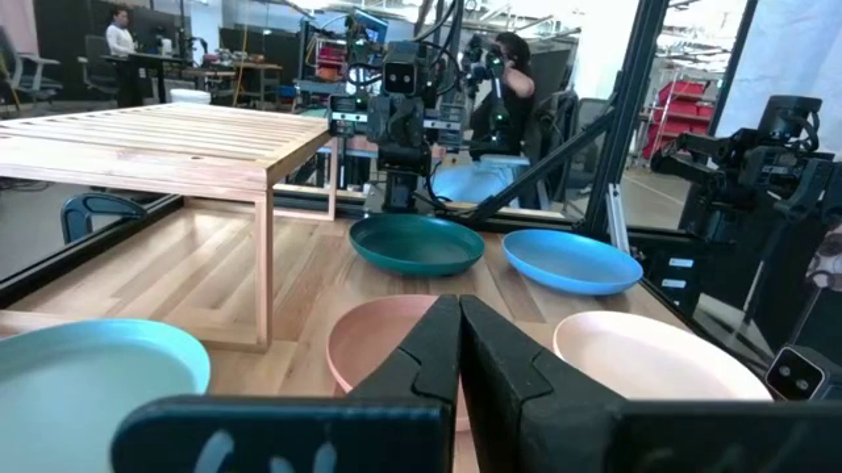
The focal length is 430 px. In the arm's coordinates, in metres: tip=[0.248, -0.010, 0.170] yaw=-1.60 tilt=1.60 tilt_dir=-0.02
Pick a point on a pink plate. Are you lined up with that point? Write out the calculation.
Pink plate: pixel (372, 327)
Where the gripper would land, going straight down: below the picture
Offset right in the picture ≈ -0.047 m
Offset up in the picture ≈ 0.289 m
Picture right, in the arm's axes = (cos(yaw), sin(yaw)) = (cos(-1.60), sin(-1.60)) = (-0.029, -1.000)
Picture up, in the arm's axes = (-sin(yaw), cos(yaw)) = (1.000, -0.029)
Move = offset right × picture right + offset up × picture up = -0.047 × (-0.029, -1.000) + 0.289 × (1.000, -0.029) = (0.290, 0.039) m
Target = tip + move = (0.248, -0.010) + (0.290, 0.039) = (0.538, 0.029) m
Length of the move = √(0.290² + 0.039²) = 0.293 m
Lined up (within 0.02 m)? 0.293 ≥ 0.02, so no
